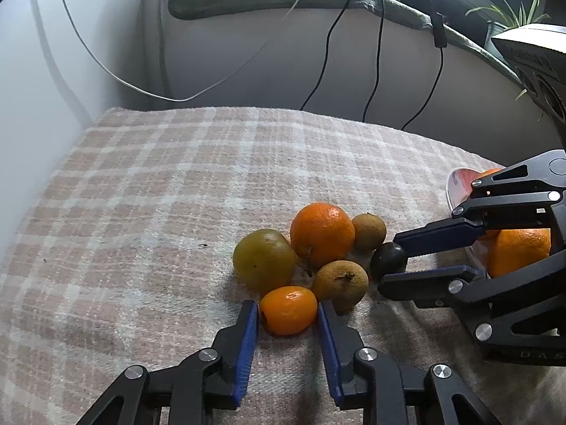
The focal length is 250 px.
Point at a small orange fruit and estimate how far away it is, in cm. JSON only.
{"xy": [288, 310], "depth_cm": 11.1}
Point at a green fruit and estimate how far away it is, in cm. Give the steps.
Pixel: (264, 260)
Edges: (236, 276), (291, 247)
Apparent size = sqrt((291 - 236)**2 + (276 - 247)**2) = 62 px
Real size ~ 3.2 cm
Depth = focal length * real size / apparent size = 250 * 3.2 / 62 = 12.9 cm
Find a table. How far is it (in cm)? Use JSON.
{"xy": [130, 200], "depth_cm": 15.8}
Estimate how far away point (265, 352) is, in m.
0.11
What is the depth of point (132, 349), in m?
0.10
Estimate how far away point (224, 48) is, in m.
0.30
